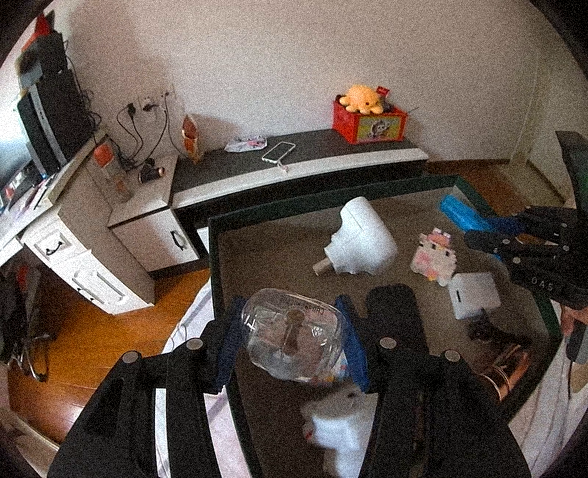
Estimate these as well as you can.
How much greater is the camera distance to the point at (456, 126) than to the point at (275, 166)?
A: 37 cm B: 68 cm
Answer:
A
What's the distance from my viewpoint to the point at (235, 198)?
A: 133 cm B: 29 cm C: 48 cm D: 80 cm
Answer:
D
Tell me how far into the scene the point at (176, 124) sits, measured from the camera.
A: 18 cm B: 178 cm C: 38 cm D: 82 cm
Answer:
D
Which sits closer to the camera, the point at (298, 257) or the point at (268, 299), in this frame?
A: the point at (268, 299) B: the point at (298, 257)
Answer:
A
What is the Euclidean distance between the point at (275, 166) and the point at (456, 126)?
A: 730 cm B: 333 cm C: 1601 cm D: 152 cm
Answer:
D
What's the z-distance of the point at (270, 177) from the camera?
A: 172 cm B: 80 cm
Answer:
B
